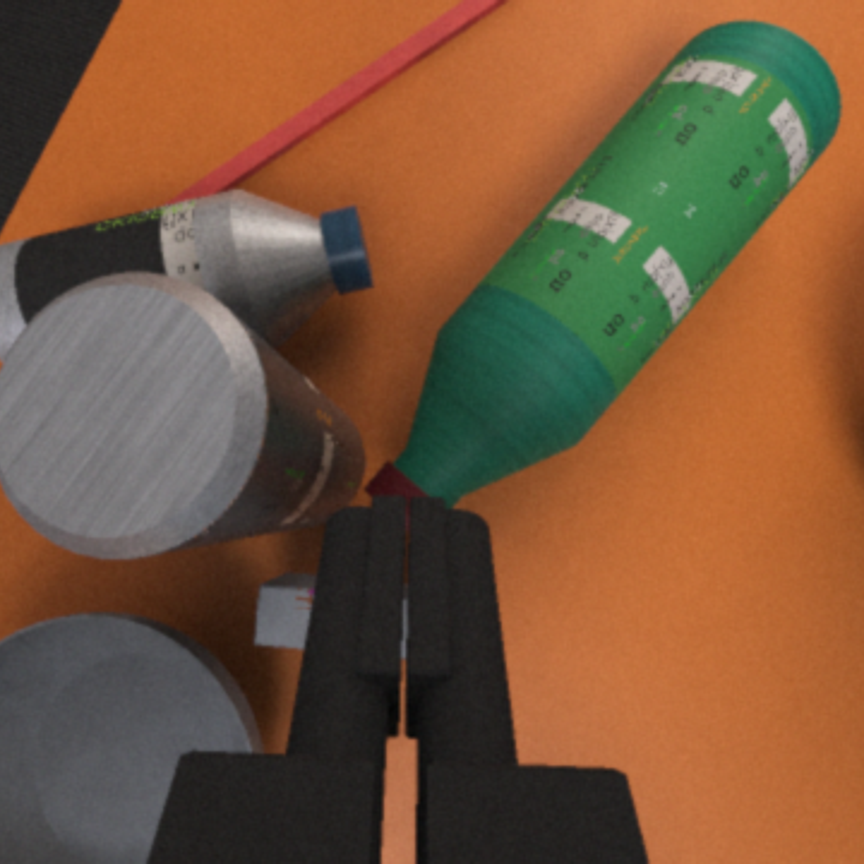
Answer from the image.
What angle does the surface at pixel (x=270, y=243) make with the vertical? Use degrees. 58
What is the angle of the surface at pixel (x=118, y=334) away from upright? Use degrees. 90
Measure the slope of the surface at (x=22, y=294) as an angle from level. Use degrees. 8
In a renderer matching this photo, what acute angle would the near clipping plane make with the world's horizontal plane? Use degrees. 7
